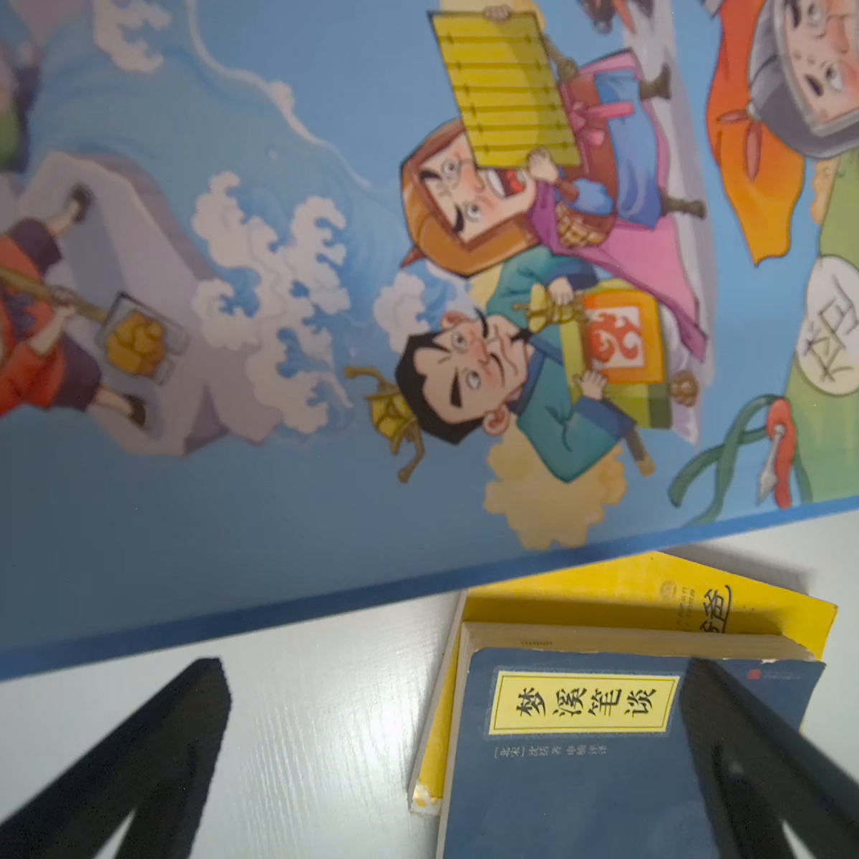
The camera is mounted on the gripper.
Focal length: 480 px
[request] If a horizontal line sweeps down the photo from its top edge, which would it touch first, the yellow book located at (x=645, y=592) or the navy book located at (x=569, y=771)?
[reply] the yellow book
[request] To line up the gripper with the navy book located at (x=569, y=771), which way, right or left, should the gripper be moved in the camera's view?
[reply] right
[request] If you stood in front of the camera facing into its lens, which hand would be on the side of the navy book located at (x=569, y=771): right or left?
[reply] left
